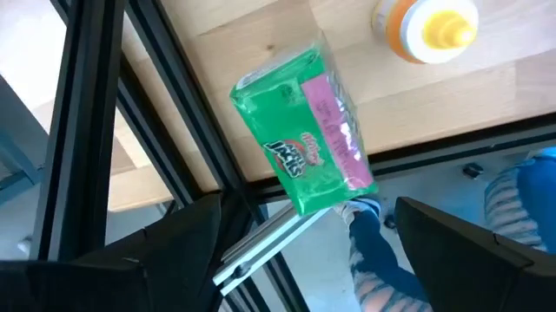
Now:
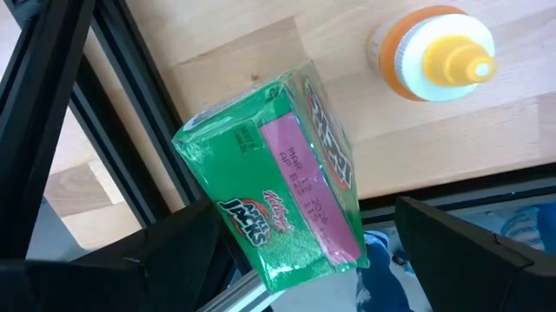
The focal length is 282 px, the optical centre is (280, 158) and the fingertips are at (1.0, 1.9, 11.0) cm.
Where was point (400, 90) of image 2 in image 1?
[403, 54]
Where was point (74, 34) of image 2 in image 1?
[115, 12]
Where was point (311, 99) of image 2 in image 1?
[330, 64]
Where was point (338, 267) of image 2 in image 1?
[354, 191]
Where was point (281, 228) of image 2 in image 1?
[314, 162]
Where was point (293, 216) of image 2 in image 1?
[323, 152]
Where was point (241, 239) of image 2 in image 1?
[281, 173]
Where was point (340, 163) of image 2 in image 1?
[351, 118]
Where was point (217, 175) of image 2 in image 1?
[266, 122]
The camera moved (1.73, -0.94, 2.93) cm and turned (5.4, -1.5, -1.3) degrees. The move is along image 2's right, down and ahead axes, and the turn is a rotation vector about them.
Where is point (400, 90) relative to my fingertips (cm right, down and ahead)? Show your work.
Match in image 1: (403, 54)
Lens distortion: small
Corrected for the turn = (403, 54) rotated by (-5.4, 1.5, 1.3) degrees = (410, 85)
Parallax in x = 410 − 400 = 10 px
Pixels from centre = 410 − 280 = 130 px
Depth = (focal length × move right − pixels from centre × move ahead) ÷ parallax = (282 × 1.73 − 130 × 2.93) ÷ 10 = (487.86 − 380.9) ÷ 10 = 106.96 ÷ 10 = 10.7 cm
Right of the camera = (x − centre x) × depth ÷ focal length = (400 − 280) × 10.7 ÷ 282 = 4.6 cm
Down from the camera = (y − centre y) × depth ÷ focal length = (90 − 158) × 10.7 ÷ 282 = -2.6 cm
From the fingertips = (right, down, depth) − fingertips = (4.6, -2.6, 10.7) − (1.0, 1.9, 11.0) = (3.6, -4.5, -0.3) cm
Between the fingers? no
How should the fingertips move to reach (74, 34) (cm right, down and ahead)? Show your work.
Match in image 1: (115, 12)
Lens distortion: small
Corrected for the turn = (115, 12) rotated by (-5.4, 1.5, 1.3) degrees = (134, 43)
Parallax in x = 134 − 74 = 60 px
Pixels from centre = 134 − 280 = -146 px
Depth = (focal length × move right − pixels from centre × move ahead) ÷ parallax = (282 × 1.73 − (-146) × 2.93) ÷ 60 = (487.86 − (-427.78)) ÷ 60 = 915.64 ÷ 60 = 15.3 cm
Right of the camera ≈ -11.4 cm
Down from the camera ≈ -6.9 cm
From the fingertips = (right, down, depth) − fingertips = (-11.4, -6.9, 15.3) − (1.0, 1.9, 11.0) = (-12.4, -8.8, 4.3) cm
Between the fingers? no
